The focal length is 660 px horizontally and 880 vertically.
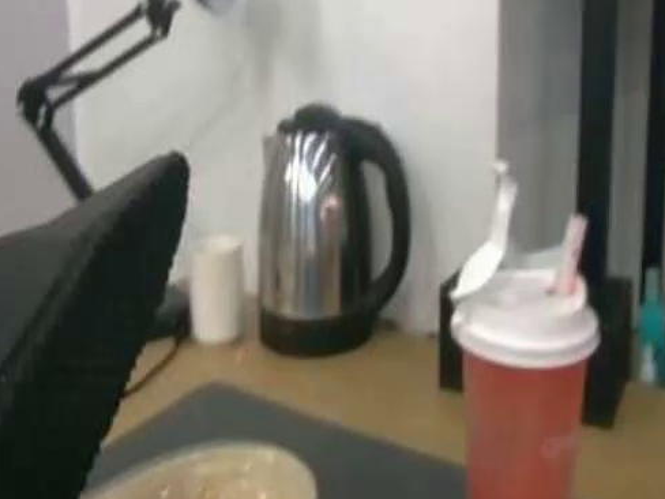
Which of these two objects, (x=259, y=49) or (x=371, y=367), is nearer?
(x=371, y=367)

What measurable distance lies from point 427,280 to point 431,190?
96 mm

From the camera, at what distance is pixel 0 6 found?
1165 mm

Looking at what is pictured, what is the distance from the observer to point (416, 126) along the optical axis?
88.1 centimetres

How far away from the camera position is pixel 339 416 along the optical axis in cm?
73.7

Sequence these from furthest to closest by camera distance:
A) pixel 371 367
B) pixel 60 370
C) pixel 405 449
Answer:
pixel 371 367 > pixel 405 449 > pixel 60 370

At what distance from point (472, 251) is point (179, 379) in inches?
15.16

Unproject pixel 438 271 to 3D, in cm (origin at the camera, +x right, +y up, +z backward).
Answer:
(14.6, -2.2, -90.4)

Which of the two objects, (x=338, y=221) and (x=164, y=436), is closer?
(x=164, y=436)

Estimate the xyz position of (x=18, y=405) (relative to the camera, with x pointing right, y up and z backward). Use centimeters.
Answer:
(-3.3, -1.2, -7.5)

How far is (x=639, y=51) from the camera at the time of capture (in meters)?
1.196

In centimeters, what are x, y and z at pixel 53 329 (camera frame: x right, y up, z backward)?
(-3.2, -0.7, -8.1)

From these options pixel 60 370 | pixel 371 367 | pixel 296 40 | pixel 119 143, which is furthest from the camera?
pixel 119 143

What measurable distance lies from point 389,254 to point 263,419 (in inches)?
10.91

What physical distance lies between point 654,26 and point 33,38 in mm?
1165

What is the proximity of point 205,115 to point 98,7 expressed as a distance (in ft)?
0.897

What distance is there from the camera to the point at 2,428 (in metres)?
0.072

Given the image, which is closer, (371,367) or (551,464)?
(551,464)

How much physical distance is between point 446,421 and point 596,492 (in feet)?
0.563

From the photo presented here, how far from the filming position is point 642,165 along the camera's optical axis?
4.215 feet

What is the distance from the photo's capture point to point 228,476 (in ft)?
1.762

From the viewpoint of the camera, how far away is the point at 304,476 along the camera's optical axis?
1.689 ft

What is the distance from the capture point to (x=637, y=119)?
4.094 feet
